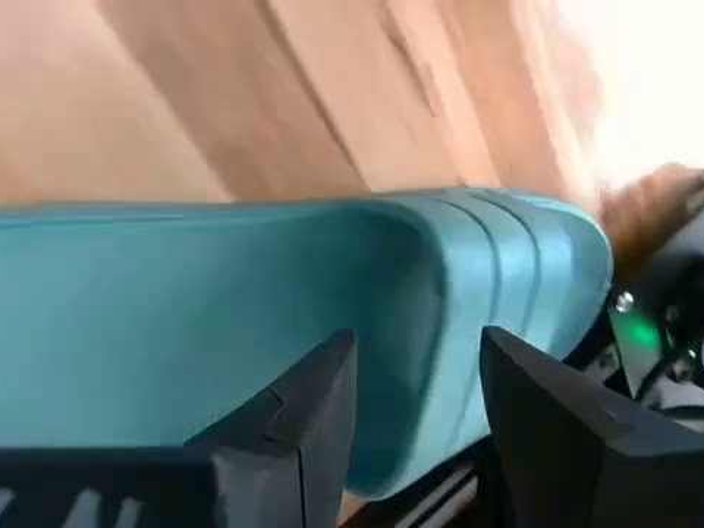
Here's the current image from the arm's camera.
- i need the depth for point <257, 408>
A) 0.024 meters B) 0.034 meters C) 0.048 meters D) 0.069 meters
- D)
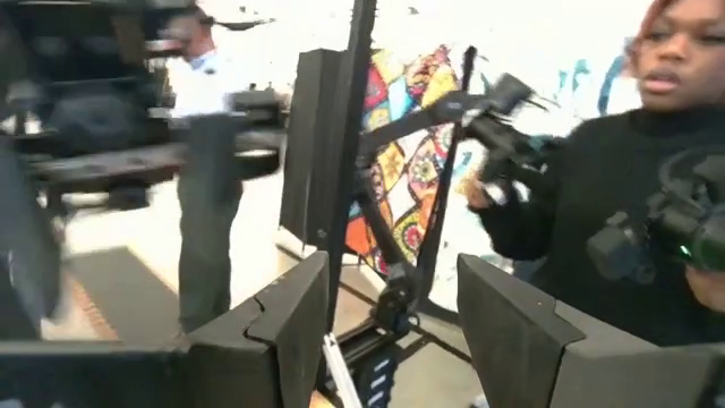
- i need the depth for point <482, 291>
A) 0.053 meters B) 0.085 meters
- B)
